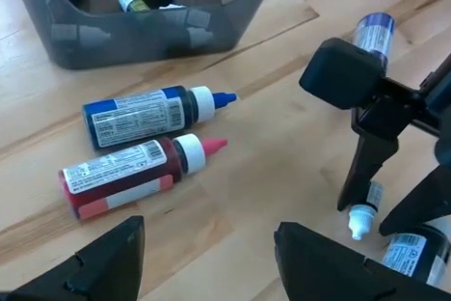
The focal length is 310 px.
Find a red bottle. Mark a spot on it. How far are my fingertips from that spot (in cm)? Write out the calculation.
Where the fingertips would meet: at (212, 231), depth ~ 11.0 cm
Red bottle: at (109, 181), depth ~ 19.3 cm
Forward = object depth - fingertip depth = 19.3 - 11.0 = 8.3 cm
Right of the fingertips ~ -5.6 cm
Down from the fingertips ~ -1.6 cm
Total distance = sqrt(forward**2 + right**2 + down**2) = sqrt(8.3**2 + (-5.6)**2 + (-1.6)**2) = 10.1 cm
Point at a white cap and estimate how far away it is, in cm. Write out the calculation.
Pixel: (188, 140)
Edges: (185, 135), (198, 170)
Apparent size = sqrt((198 - 185)**2 + (170 - 135)**2) = 37 px
Physical size ~ 2.6 cm
Distance = focal length * physical size / apparent size = 310 * 2.6 / 37 = 21.8 cm
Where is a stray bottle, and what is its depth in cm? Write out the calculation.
Pixel: (124, 120)
Edges: (156, 90), (165, 132)
Apparent size = sqrt((165 - 156)**2 + (132 - 90)**2) = 43 px
Physical size ~ 3.0 cm
Distance = focal length * physical size / apparent size = 310 * 3.0 / 43 = 21.6 cm
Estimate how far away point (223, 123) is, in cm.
26.2
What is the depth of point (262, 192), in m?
0.24
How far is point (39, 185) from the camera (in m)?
0.22
